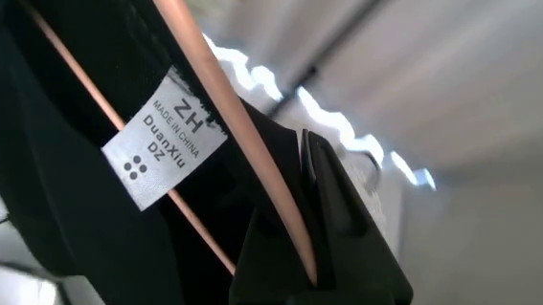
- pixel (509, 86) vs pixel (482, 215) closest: pixel (509, 86)
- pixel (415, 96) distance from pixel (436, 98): 7.5 cm
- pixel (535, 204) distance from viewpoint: 108.7 cm
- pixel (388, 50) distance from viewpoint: 108.2 cm
